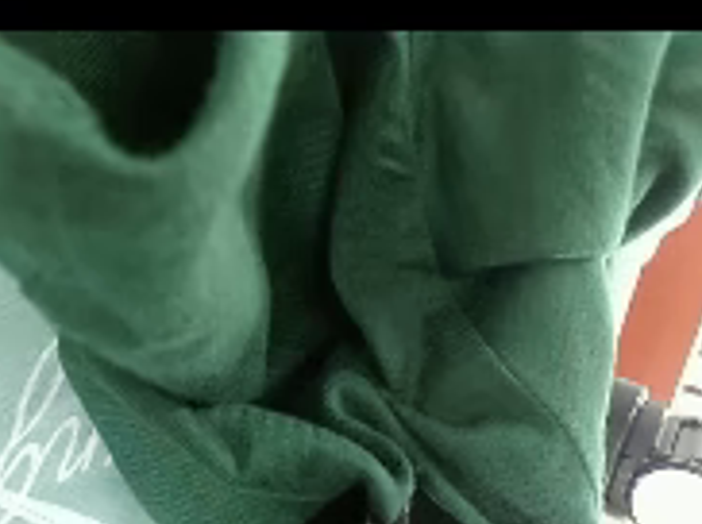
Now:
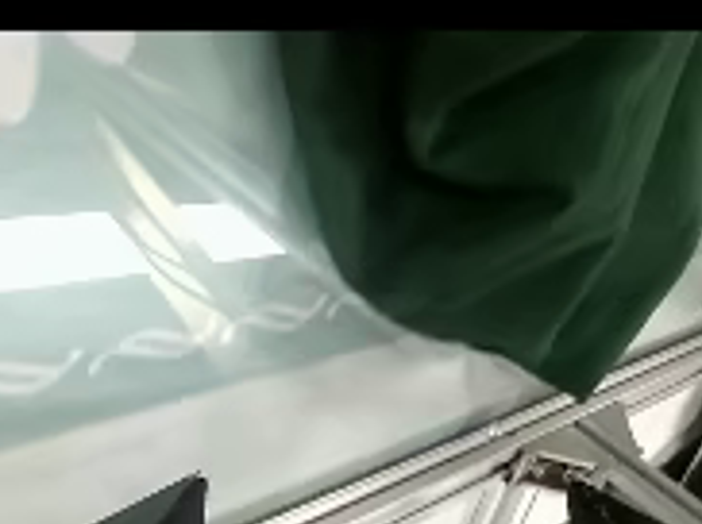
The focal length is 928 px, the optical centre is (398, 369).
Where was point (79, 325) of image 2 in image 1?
out of view
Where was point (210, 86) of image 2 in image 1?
out of view
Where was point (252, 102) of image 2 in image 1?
out of view
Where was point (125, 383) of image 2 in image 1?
out of view
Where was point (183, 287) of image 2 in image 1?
out of view
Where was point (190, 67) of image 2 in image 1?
out of view
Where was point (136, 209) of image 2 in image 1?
out of view
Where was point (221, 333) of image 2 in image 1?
out of view
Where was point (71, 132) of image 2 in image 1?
out of view
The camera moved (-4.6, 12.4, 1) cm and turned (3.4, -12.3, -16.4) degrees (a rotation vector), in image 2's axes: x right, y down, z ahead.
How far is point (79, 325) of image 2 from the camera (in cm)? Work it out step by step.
In image 1: out of view, so can't triangulate
Depth by eye ≈ 19.5 cm
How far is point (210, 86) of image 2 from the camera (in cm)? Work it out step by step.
In image 1: out of view, so can't triangulate
Depth by eye ≈ 18.5 cm
